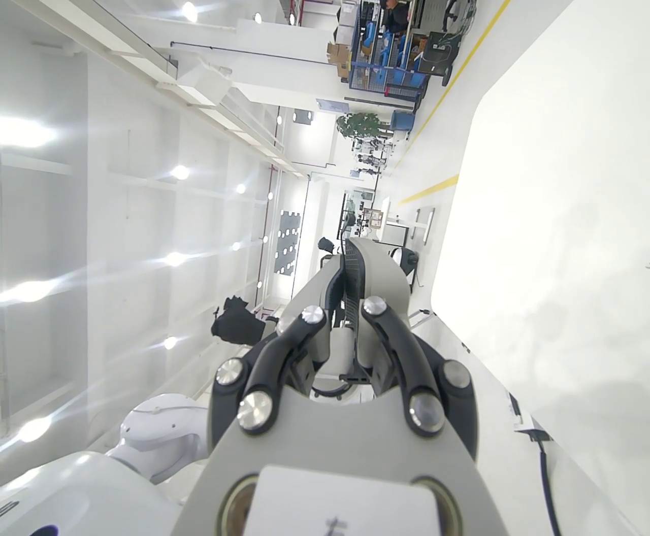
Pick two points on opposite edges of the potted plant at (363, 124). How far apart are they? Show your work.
True size ~ 103.1 cm
Endpoints: (336, 126), (383, 123)
Apparent size = sqrt((383 - 336)**2 + (126 - 123)**2) = 47 px
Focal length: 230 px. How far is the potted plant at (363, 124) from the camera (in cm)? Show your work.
Depth = focal length * true size / apparent size = 230 * 103.1 / 47 = 504.5 cm
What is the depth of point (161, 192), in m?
4.29
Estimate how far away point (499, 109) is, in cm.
48.9
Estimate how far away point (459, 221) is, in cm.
59.1
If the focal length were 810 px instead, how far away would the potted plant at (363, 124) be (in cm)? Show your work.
Depth = focal length * true size / apparent size = 810 * 103.1 / 47 = 1776.8 cm
